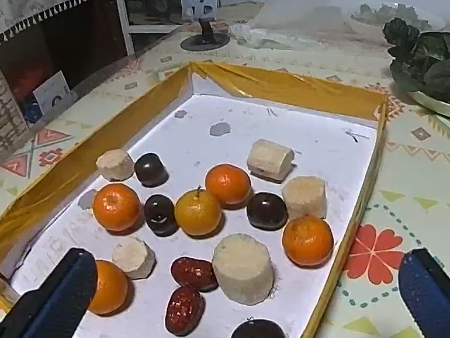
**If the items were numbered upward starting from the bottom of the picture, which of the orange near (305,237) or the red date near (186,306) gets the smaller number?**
the red date

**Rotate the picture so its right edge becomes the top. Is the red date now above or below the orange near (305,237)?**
below

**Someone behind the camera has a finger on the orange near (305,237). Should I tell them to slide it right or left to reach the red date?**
left

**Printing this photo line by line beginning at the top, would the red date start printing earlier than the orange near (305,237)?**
no

